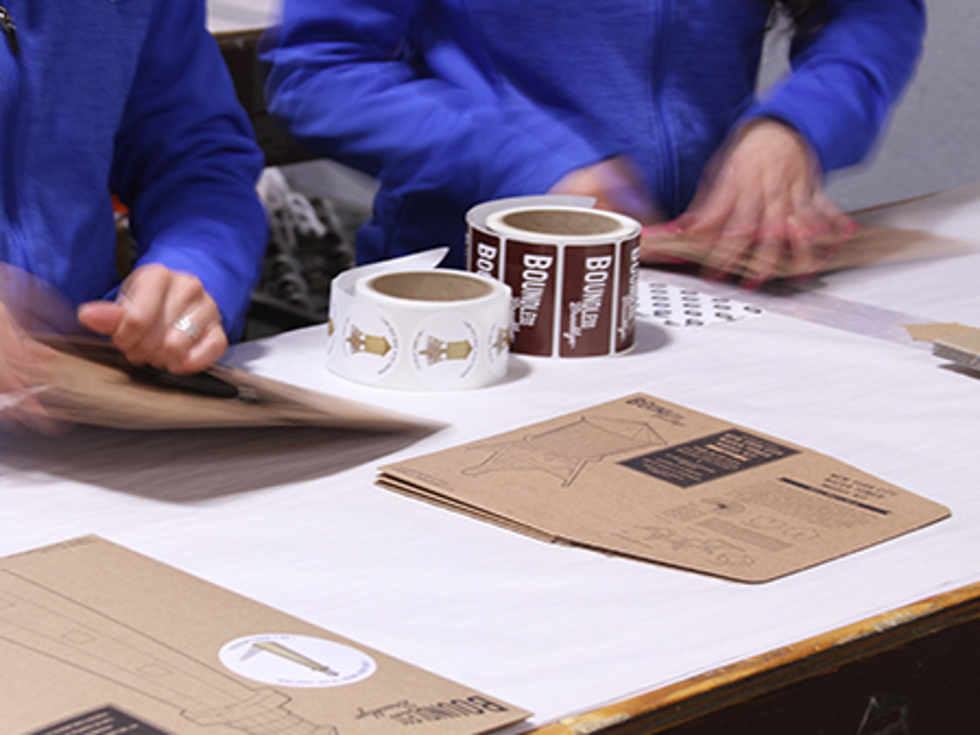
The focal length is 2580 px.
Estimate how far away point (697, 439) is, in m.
1.496
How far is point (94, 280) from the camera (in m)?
1.682
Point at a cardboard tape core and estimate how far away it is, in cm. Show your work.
Pixel: (431, 286)
Opposite edges: (372, 284), (492, 288)
Span in pixels = √((492 − 372)² + (288 − 284)²) = 120 px
Real span ≈ 7.6 cm
Distance = focal length × real span / span in pixels = 2580 × 7.6 / 120 = 163.4 cm
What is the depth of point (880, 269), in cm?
186.5
